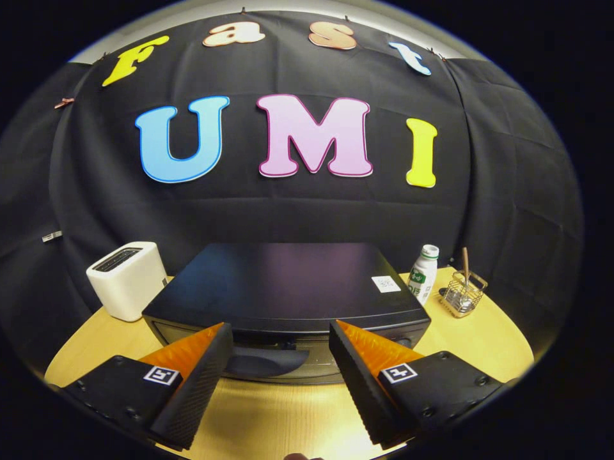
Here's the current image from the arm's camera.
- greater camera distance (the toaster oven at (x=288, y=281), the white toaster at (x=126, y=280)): The white toaster
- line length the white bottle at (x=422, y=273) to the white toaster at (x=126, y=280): 62.4 centimeters
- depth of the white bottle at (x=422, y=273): 37.5 centimeters
